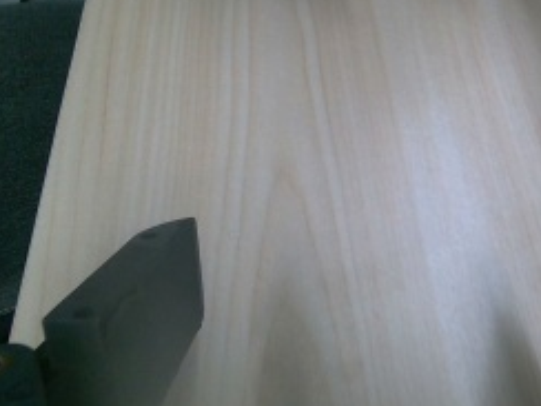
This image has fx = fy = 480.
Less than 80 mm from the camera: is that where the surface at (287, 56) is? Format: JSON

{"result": false}

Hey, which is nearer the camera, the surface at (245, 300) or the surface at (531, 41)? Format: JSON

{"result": "surface at (245, 300)"}

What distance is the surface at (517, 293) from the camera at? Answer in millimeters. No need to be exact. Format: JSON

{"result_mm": 115}

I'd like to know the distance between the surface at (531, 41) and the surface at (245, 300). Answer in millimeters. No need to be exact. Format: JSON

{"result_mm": 132}

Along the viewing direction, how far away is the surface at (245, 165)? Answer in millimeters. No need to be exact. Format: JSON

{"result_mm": 148}

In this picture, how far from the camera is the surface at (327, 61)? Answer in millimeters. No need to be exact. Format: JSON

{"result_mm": 166}

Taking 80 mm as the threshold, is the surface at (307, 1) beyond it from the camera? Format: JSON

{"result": true}

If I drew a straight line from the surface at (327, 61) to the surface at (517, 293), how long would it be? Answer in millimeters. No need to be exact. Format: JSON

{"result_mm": 98}

